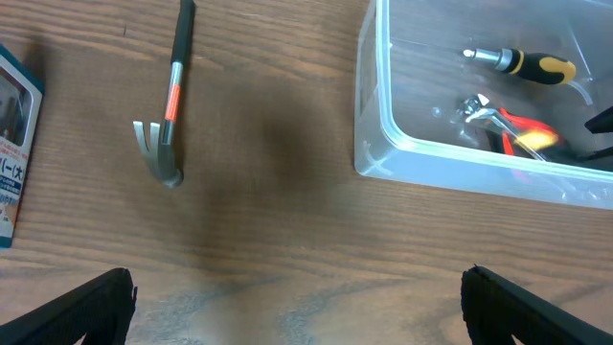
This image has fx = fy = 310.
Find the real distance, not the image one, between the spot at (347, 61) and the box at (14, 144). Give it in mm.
about 285 mm
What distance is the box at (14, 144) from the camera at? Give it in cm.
about 22.3 cm
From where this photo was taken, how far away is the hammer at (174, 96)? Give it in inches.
about 9.8 in
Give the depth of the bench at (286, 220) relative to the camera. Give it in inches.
about 10.1 in
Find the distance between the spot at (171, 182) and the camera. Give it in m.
about 0.245 m
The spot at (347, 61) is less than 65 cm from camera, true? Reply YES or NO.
YES
